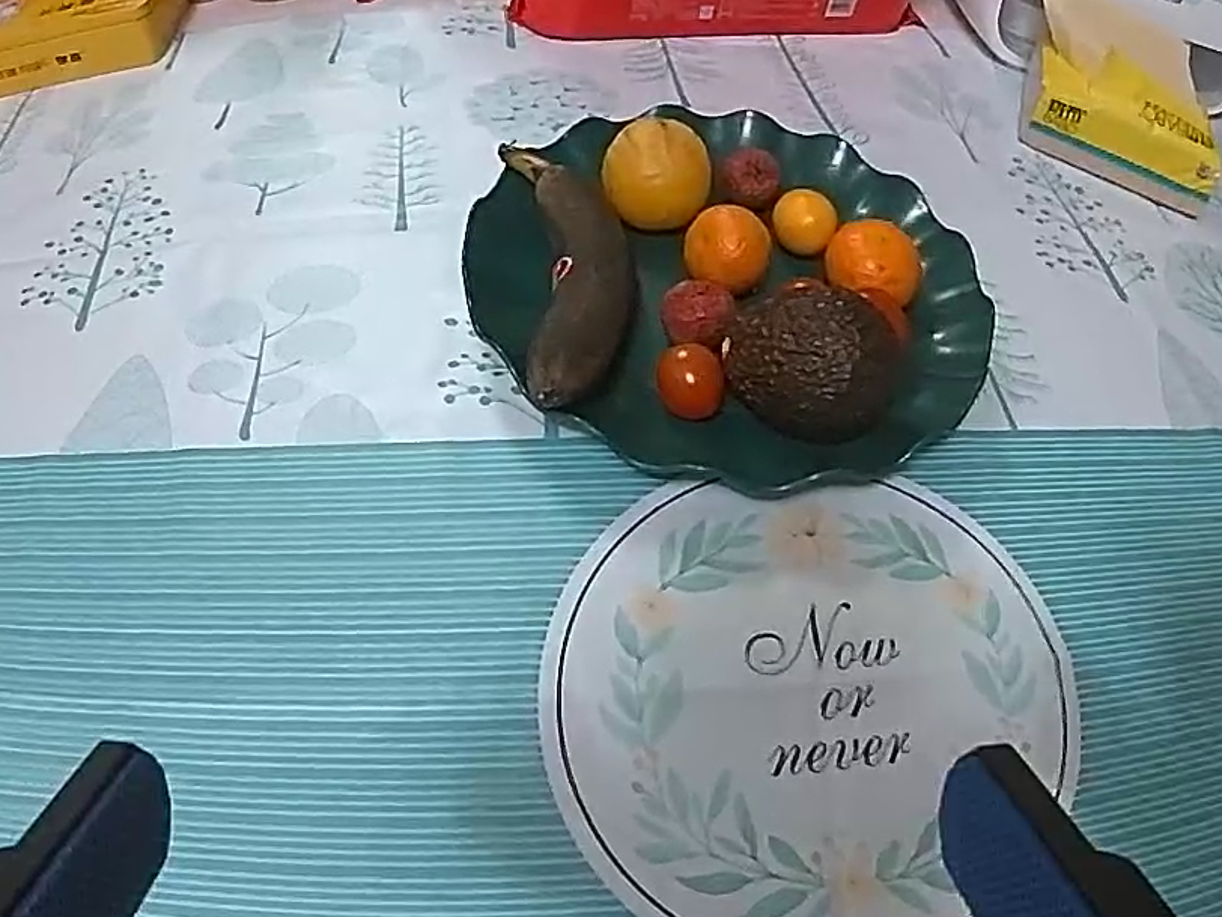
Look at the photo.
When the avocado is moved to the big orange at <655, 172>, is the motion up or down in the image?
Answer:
up
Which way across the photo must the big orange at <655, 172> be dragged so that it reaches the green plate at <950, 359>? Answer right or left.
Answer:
right
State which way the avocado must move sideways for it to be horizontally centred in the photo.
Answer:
left
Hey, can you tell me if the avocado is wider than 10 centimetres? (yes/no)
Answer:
no
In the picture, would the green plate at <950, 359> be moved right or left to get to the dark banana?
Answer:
left
